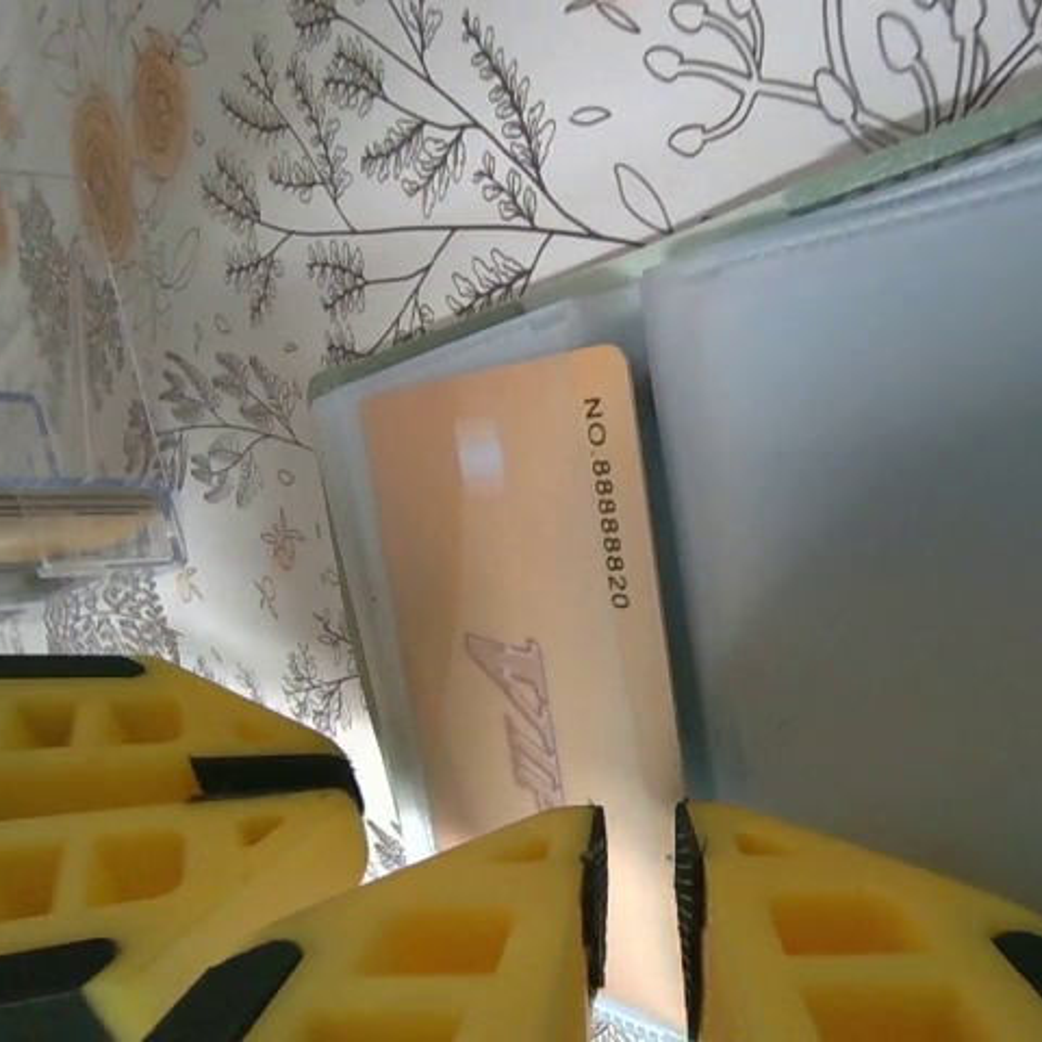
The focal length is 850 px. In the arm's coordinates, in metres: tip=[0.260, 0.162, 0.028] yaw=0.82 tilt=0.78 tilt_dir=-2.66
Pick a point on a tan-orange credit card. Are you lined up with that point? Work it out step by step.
Tan-orange credit card: at (506, 472)
Spot straight below the gripper: (690, 812)
Error right in the picture ≈ -0.029 m
Error up in the picture ≈ 0.039 m
Picture right, in the arm's axes = (cos(yaw), sin(yaw)) = (cos(0.82), sin(0.82)) = (0.682, 0.731)
Picture up, in the arm's axes = (-sin(yaw), cos(yaw)) = (-0.731, 0.682)
Move = error right · picture right + error up · picture up = -0.029 · (0.682, 0.731) + 0.039 · (-0.731, 0.682) = (-0.048, 0.005) m
Goal = tip + move = (0.260, 0.162) + (-0.048, 0.005) = (0.212, 0.167) m
Length of the move = √((-0.048)² + 0.005²) = 0.048 m
Lined up (within 0.02 m)? 0.048 ≥ 0.02, so no
